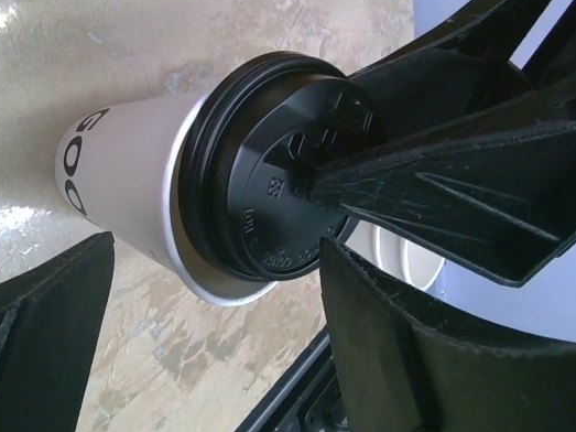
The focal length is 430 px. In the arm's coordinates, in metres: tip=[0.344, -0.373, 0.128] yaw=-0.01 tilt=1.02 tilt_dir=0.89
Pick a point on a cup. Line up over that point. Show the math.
Cup: at (132, 181)
Spot straight below the gripper: (214, 244)
Gap right in the image ≈ -0.017 m
Gap up in the image ≈ 0.021 m
Image right, in the arm's axes = (cos(yaw), sin(yaw)) = (cos(-0.01), sin(-0.01)) = (1.000, -0.010)
Image up, in the arm's axes = (-sin(yaw), cos(yaw)) = (0.010, 1.000)
Move = gap right × image right + gap up × image up = -0.017 × (1.000, -0.010) + 0.021 × (0.010, 1.000) = (-0.017, 0.021) m
Target = tip + move = (0.344, -0.373) + (-0.017, 0.021) = (0.327, -0.352) m
Distance to move = √((-0.017)² + 0.021²) = 0.027 m
Lined up already (within 0.02 m)? 0.027 ≥ 0.02, so no
